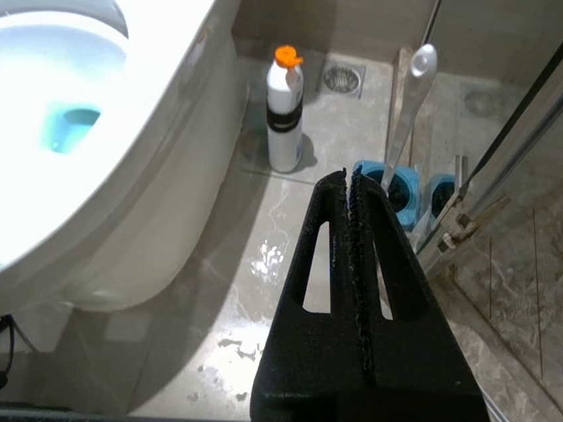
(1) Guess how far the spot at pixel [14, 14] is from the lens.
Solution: ~54.5 cm
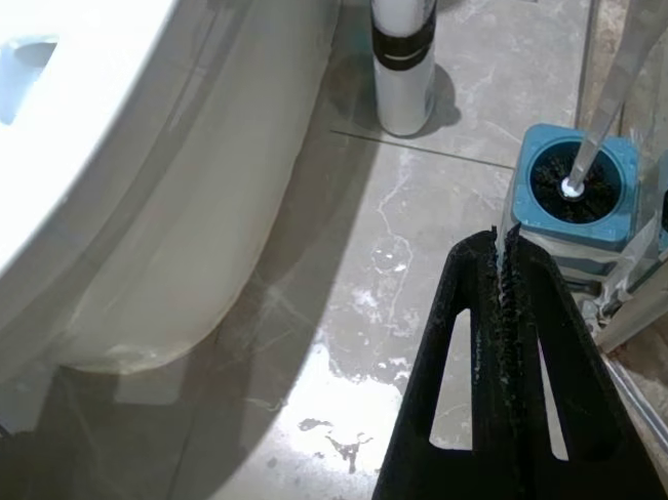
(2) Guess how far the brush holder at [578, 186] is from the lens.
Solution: ~53.5 cm
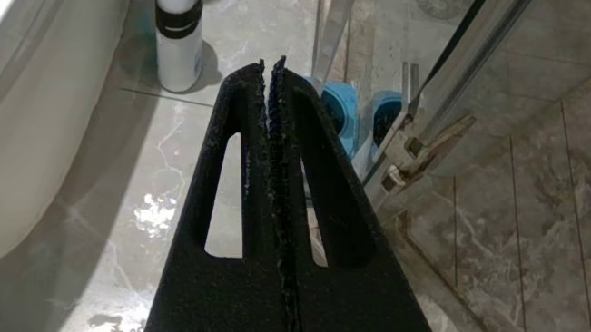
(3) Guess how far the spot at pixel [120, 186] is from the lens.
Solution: ~76.6 cm
